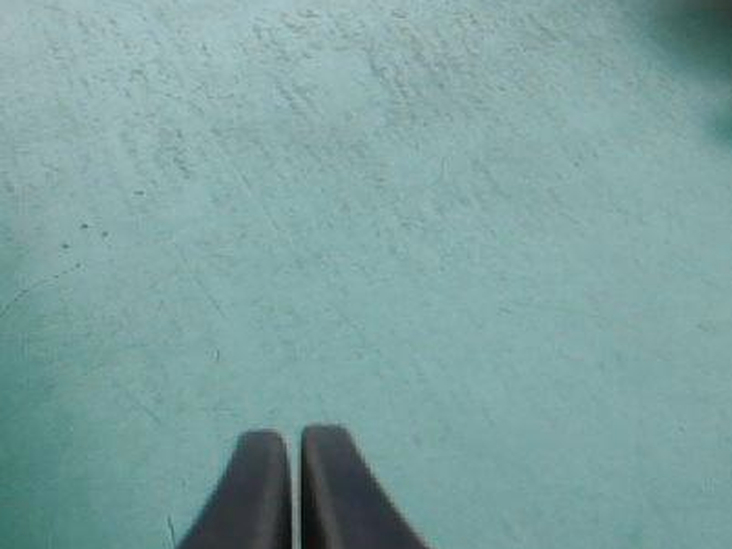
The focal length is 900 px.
Query: What distance separates pixel x=506, y=46 from the camera? (Unit: cm)
Result: 48.8
Query: How far from the camera would you say pixel x=650, y=476 is? (Unit: cm)
Result: 31.9
Query: Compute the depth of pixel x=351, y=513 in camera coordinates. (Unit: cm)
Result: 9.3
Query: Order pixel x=522, y=39 and pixel x=216, y=431 by distance to the camera: which is closest?
Result: pixel x=216, y=431
Query: Which one is closer up, pixel x=110, y=548 or pixel x=187, y=155?
Result: pixel x=110, y=548
